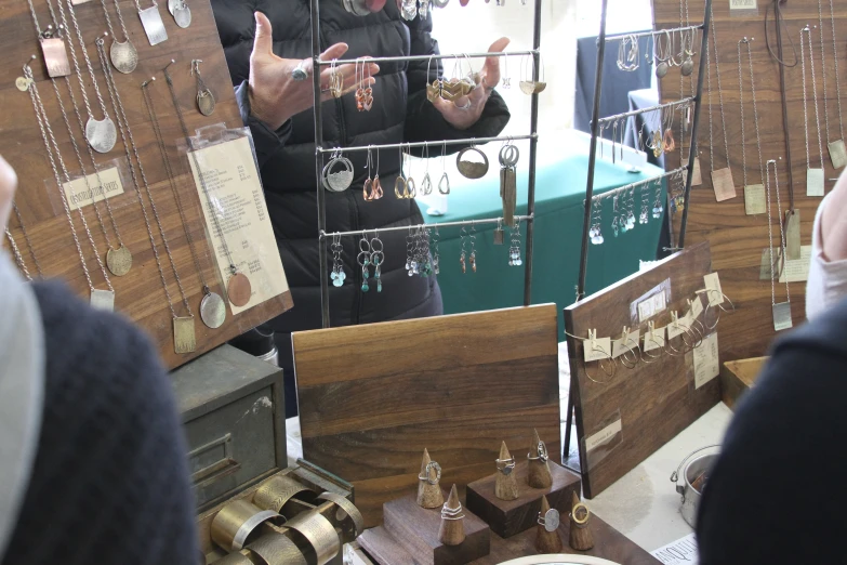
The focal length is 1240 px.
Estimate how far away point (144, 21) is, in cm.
104.0
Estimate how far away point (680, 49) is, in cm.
133.0
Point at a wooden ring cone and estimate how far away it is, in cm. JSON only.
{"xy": [428, 484], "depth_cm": 109.4}
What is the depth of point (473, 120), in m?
1.26
